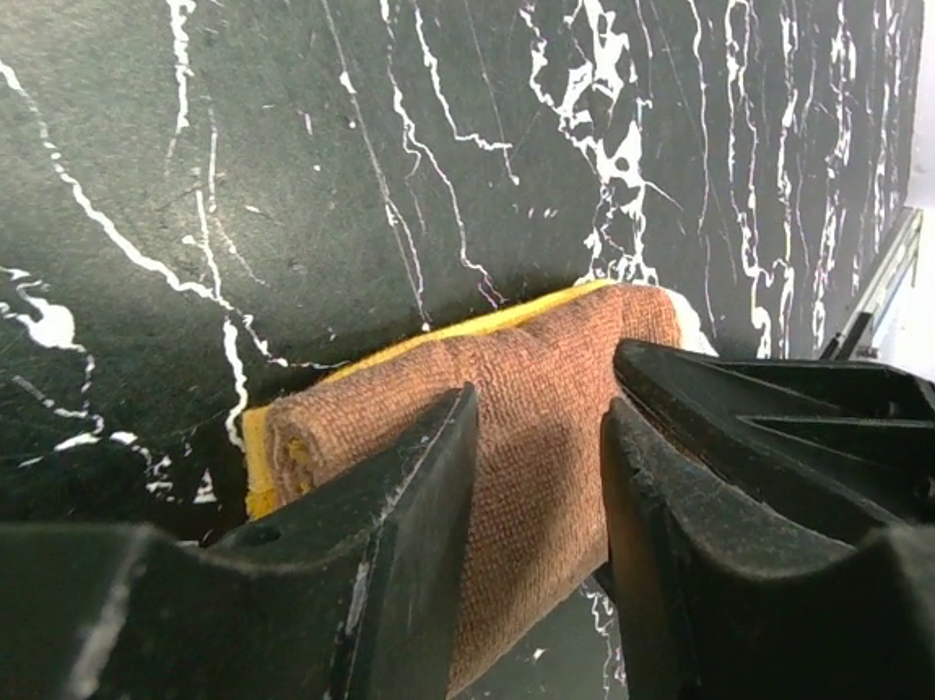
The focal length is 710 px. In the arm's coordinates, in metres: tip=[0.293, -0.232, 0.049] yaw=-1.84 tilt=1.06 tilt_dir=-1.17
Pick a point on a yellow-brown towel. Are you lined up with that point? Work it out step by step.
Yellow-brown towel: pixel (537, 366)
Going straight down, the gripper lands at: (515, 403)
Offset right in the image: about 0.010 m
Offset up in the image: about 0.006 m
Image right, in the arm's axes = (cos(yaw), sin(yaw)) = (cos(-1.84), sin(-1.84)) = (-0.266, -0.964)
Image up, in the arm's axes = (-sin(yaw), cos(yaw)) = (0.964, -0.266)
Move = offset right * image right + offset up * image up = 0.010 * (-0.266, -0.964) + 0.006 * (0.964, -0.266) = (0.003, -0.011) m
Target = tip + move = (0.293, -0.232) + (0.003, -0.011) = (0.296, -0.243) m
Distance to move = sqrt(0.003^2 + (-0.011)^2) = 0.011 m
Lined up (within 0.02 m)? 0.011 < 0.02, so yes
